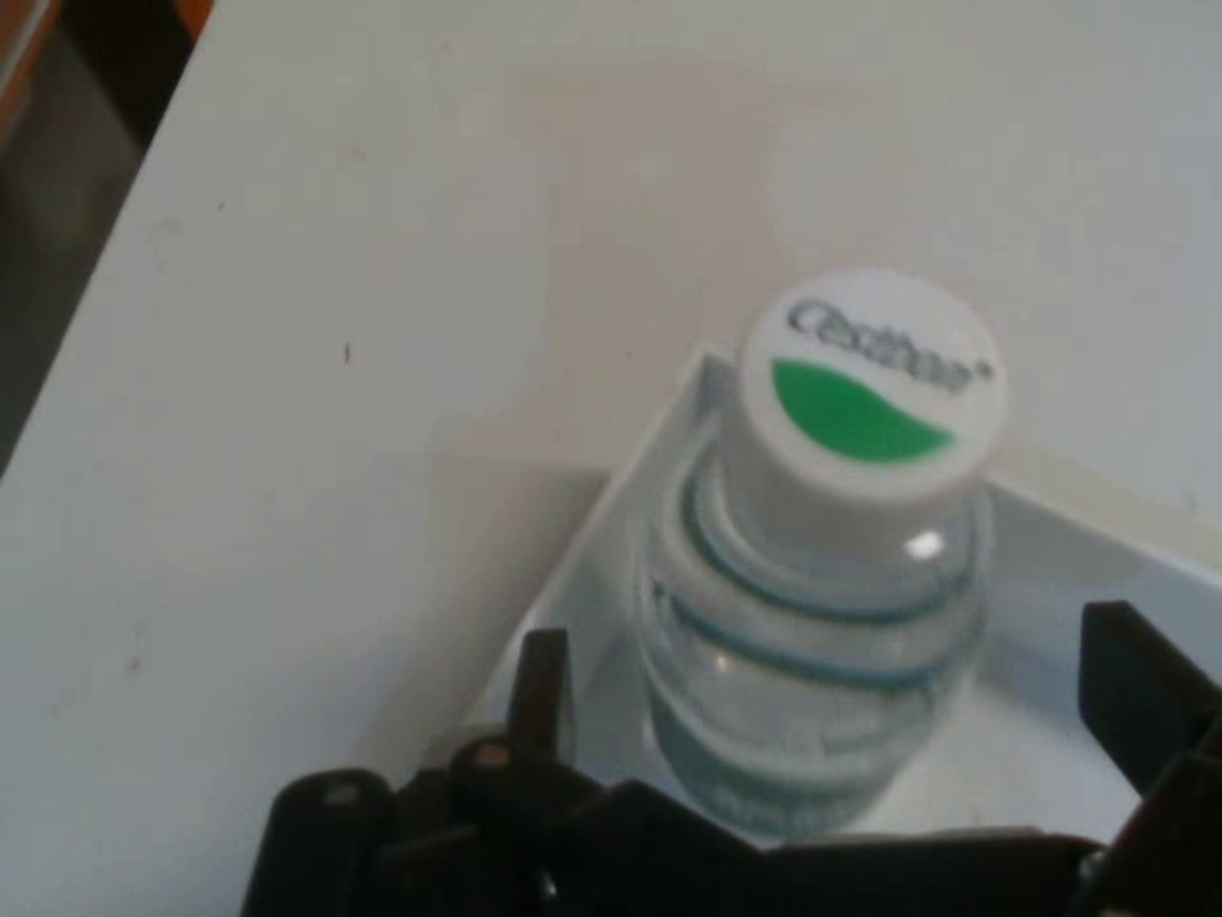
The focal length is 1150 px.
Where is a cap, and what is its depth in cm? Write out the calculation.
Location: (863, 419)
Opposite edges: (860, 555), (867, 270)
Size in pixels = sqrt((867 - 860)^2 + (555 - 270)^2) = 285 px
Real size ≈ 4.0 cm
Depth = focal length * real size / size in pixels = 1150 * 4.0 / 285 = 16.1 cm
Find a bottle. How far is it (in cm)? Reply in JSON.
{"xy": [812, 562], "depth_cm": 16.9}
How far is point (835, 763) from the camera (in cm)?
20.9
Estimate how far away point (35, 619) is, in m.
0.322
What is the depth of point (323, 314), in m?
0.365
